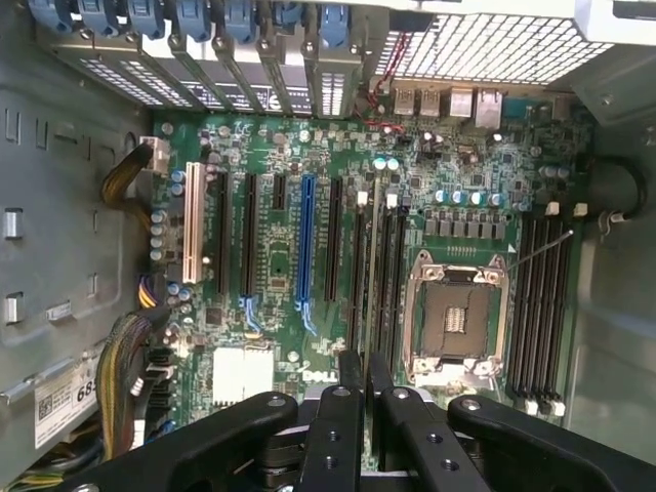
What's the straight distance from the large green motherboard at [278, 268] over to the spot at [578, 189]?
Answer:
around 0.230m
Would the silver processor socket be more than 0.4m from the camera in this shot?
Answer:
nope
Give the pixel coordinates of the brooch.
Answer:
I'd need a view that shows the brooch, and this one doesn't.
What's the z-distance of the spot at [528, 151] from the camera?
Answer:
around 0.294m
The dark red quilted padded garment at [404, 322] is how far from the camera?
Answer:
This photo doesn't show any dark red quilted padded garment.
